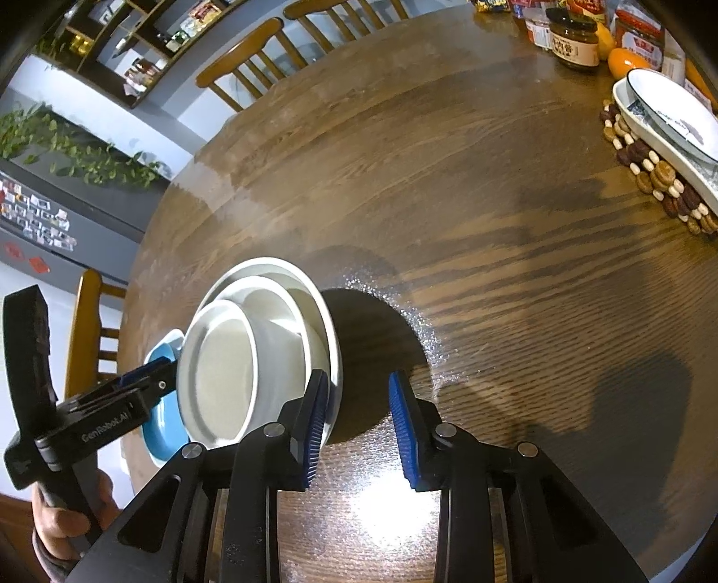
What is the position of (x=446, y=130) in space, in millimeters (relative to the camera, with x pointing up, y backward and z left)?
(151, -193, -77)

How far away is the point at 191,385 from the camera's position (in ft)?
0.489

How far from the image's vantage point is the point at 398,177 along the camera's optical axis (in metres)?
0.201

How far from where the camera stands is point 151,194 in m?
1.071

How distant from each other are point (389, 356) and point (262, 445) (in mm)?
107

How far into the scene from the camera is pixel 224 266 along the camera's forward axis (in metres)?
0.283

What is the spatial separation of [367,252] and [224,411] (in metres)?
0.144

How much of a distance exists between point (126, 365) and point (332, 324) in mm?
534

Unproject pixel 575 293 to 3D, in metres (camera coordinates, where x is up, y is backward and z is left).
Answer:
(0.008, -0.121, -0.124)

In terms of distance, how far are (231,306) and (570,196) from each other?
218 millimetres

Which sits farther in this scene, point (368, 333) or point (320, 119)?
point (320, 119)

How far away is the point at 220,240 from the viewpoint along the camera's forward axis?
30.6cm

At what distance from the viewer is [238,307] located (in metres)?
0.126

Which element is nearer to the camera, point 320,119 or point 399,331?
point 399,331

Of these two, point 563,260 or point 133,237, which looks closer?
point 563,260

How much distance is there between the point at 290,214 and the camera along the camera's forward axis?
9.87 inches

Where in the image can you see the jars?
(576, 43)

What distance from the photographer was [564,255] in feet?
0.421
